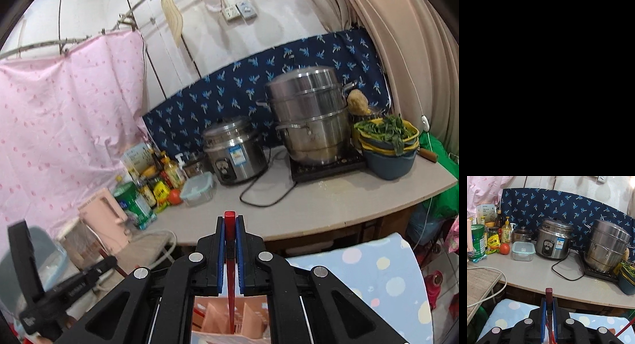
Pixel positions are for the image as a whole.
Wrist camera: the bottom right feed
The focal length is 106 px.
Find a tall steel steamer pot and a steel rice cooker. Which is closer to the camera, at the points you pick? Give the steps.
Tall steel steamer pot: pixel (606, 247), depth ≈ 53.7 cm
Steel rice cooker: pixel (554, 238), depth ≈ 63.6 cm
Compare the depths: 53.7 < 63.6
Answer: tall steel steamer pot
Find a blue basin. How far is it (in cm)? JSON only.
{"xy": [629, 282], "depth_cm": 52.5}
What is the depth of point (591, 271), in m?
0.643
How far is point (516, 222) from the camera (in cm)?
90.4
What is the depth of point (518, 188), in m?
0.689
